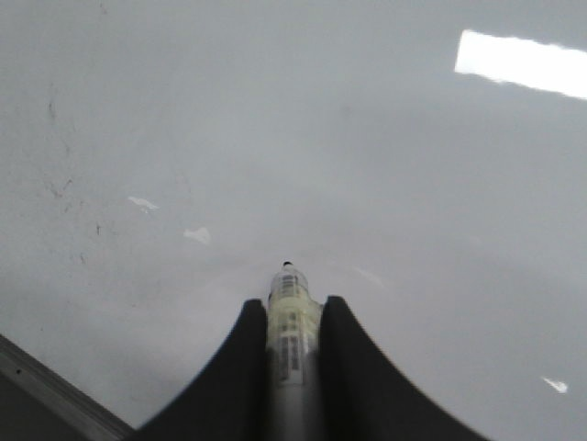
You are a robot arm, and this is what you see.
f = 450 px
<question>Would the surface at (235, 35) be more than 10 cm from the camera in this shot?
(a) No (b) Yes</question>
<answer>b</answer>
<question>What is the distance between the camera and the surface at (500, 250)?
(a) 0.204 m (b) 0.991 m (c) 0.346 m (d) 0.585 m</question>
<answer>a</answer>
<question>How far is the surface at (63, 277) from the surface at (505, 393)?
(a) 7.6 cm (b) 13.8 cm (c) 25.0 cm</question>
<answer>c</answer>
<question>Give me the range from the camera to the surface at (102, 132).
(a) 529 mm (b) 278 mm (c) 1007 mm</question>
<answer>b</answer>
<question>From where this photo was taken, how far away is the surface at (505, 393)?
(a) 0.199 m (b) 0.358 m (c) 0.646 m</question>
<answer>a</answer>
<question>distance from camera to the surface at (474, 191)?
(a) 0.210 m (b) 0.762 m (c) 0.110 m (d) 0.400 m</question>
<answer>a</answer>
